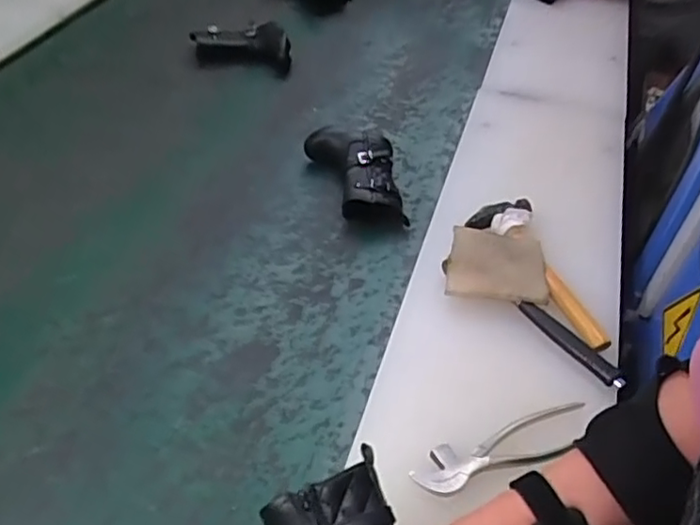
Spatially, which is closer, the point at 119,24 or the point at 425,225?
the point at 425,225

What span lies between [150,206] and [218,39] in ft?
1.49

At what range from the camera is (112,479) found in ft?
2.02

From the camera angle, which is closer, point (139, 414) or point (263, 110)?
point (139, 414)

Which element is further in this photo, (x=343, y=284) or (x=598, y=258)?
(x=598, y=258)

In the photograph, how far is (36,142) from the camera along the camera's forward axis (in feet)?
3.21

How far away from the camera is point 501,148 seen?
1.06m

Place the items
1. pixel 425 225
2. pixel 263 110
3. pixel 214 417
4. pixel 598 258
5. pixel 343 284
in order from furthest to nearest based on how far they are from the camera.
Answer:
pixel 598 258
pixel 263 110
pixel 425 225
pixel 343 284
pixel 214 417

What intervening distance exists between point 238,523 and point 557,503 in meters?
0.31

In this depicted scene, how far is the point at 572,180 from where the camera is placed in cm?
114.5

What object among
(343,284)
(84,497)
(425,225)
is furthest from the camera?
(425,225)

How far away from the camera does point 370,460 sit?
434 millimetres

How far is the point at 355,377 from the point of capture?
705 mm

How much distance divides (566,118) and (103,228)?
30.74 inches

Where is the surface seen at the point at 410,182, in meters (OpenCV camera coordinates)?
(0.096, -0.126, 0.970)

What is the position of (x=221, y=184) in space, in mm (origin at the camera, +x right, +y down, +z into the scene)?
(-199, -120, 952)

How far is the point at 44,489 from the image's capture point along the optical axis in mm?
598

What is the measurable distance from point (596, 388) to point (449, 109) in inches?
23.81

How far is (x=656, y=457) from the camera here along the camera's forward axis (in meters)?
0.40

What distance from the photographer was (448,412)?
630mm

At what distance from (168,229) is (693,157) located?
702 mm

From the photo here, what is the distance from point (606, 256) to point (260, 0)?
967 millimetres

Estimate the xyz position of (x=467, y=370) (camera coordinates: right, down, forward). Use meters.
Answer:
(0.125, 0.115, 0.656)
